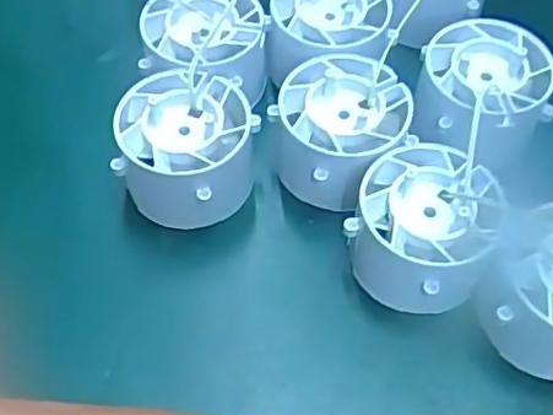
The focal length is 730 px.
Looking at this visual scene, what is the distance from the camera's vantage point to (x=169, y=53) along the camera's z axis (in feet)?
0.929

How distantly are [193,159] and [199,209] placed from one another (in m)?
0.021

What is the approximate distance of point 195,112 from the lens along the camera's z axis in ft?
0.889

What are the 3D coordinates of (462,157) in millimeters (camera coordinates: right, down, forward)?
(65, -17, 254)

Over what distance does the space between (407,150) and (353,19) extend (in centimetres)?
6.7

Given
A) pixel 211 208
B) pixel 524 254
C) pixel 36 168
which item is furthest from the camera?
pixel 36 168

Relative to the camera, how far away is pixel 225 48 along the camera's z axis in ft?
0.927

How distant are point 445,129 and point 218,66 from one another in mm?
89

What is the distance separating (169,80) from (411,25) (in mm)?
106

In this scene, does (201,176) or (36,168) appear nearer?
(201,176)

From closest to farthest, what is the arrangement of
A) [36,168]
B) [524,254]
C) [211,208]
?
[524,254] < [211,208] < [36,168]

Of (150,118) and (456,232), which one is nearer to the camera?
(456,232)

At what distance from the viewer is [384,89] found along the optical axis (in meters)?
0.272

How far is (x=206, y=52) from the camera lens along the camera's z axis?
28.1 cm

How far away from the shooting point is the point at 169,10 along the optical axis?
0.950 feet

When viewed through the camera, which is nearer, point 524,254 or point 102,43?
point 524,254

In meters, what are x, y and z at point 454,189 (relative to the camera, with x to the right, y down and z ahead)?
(0.062, -0.006, 0.253)

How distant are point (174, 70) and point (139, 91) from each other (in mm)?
16

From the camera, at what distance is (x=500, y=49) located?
0.286 metres

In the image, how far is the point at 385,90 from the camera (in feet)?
0.894

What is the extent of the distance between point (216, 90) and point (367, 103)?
57mm

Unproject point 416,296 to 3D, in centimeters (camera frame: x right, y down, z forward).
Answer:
(4.8, 3.0, 24.8)

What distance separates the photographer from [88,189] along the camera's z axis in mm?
298
